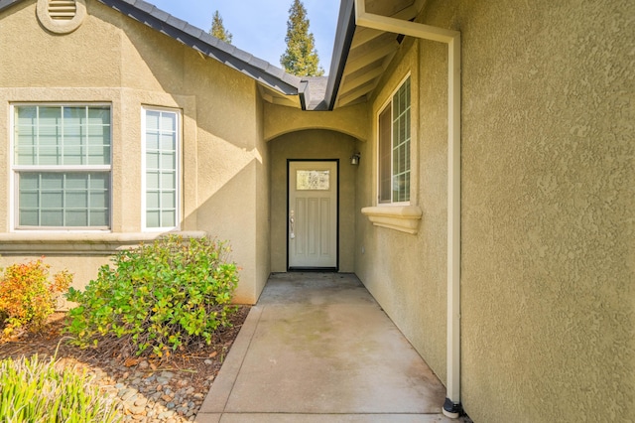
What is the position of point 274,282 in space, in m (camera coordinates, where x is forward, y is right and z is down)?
(6.71, -0.87, 1.43)

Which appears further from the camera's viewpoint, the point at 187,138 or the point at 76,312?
the point at 187,138

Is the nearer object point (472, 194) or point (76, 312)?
point (472, 194)

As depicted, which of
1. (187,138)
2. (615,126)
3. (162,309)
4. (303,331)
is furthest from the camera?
(187,138)

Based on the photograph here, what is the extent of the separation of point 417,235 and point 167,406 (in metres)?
2.82

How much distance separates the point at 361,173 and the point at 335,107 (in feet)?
4.97

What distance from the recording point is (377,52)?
445 cm

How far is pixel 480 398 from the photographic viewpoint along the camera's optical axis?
2.34 m

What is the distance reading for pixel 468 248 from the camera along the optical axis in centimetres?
252

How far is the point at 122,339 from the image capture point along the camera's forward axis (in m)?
3.53

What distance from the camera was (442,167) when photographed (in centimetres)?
300

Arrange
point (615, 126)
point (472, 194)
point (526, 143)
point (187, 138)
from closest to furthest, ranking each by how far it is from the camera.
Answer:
point (615, 126)
point (526, 143)
point (472, 194)
point (187, 138)

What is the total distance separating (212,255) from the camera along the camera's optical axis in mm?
4355

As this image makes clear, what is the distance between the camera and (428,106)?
11.0ft

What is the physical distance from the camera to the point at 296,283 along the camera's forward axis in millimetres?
6660

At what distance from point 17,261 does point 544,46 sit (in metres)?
6.44

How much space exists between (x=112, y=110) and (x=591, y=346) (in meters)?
5.62

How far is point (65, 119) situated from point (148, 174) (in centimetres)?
137

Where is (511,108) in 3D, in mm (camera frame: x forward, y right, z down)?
(1996, 1162, -615)

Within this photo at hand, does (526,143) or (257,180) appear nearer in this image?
(526,143)

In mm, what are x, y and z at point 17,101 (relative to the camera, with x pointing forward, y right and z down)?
(4738, -4268, -1559)

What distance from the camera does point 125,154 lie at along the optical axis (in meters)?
4.72

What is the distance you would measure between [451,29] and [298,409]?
132 inches
